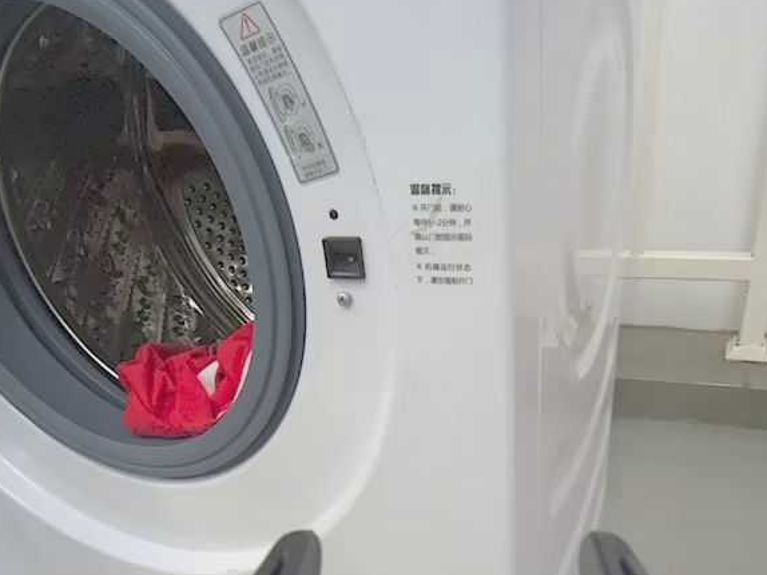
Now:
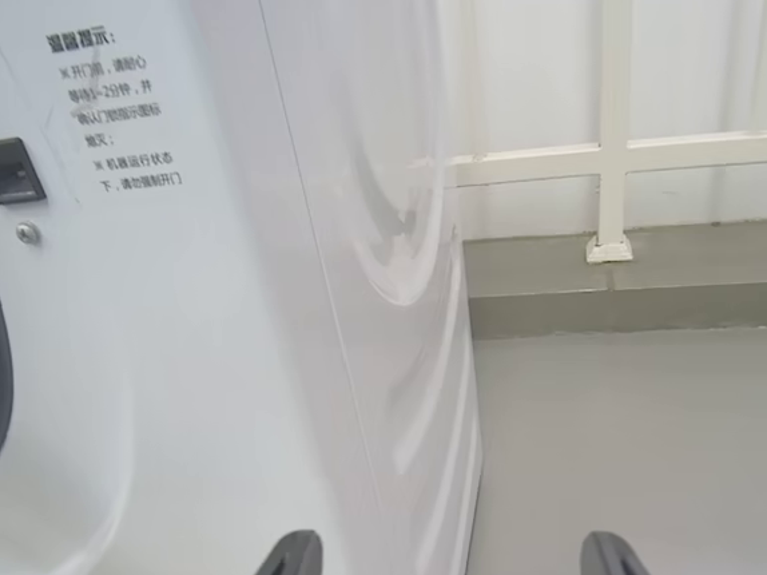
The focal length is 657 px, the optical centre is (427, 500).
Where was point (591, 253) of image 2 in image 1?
[730, 351]
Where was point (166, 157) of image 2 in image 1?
[467, 267]
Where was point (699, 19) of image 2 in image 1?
out of view
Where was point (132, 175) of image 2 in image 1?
[440, 275]
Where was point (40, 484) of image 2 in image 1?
[285, 476]
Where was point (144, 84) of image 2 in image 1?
[466, 221]
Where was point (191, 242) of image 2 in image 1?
[466, 323]
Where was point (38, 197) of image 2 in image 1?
[359, 276]
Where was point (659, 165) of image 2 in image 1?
out of view
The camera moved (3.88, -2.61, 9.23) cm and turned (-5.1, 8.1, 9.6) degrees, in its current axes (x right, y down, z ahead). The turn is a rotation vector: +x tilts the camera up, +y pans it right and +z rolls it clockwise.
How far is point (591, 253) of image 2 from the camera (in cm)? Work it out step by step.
Match in image 1: (730, 351)
Lens distortion: small
Corrected for the turn = (730, 351) rotated by (5.1, -8.1, -9.6) degrees = (598, 257)
Disparity in x = 598 - 591 = 7 px, too small to triangulate
Depth ≈ 115.8 cm
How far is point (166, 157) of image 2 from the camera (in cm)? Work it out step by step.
Match in image 1: (467, 267)
Lens distortion: small
Corrected for the turn = (467, 267) rotated by (5.1, -8.1, -9.6) degrees = (328, 202)
Disparity in x = 328 - 166 = 162 px
Pixels from centre = 328 - 427 = -99 px
Depth = (focal length * move right - pixels from centre * move ahead) / disparity = (657 * 3.88 - (-99) * 9.23) / 162 = (2549.16 - (-913.77)) / 162 = 3462.93 / 162 = 21.4 cm
